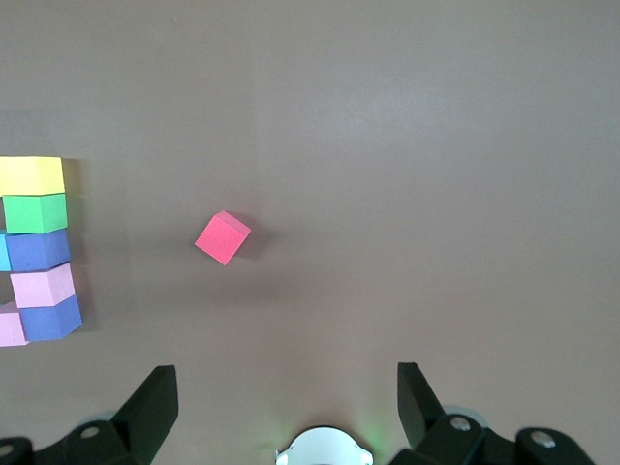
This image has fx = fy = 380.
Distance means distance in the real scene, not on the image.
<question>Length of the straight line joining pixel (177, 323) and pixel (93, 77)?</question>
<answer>17.5 inches.</answer>
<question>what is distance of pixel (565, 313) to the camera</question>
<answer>26.6 inches.</answer>
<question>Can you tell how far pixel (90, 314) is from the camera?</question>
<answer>27.2 inches.</answer>
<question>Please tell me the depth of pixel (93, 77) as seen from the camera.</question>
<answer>24.1 inches.</answer>
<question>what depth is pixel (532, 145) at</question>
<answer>24.5 inches.</answer>
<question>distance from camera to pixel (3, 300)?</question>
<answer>27.1 inches.</answer>
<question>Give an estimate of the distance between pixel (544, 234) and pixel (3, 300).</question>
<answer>38.9 inches.</answer>
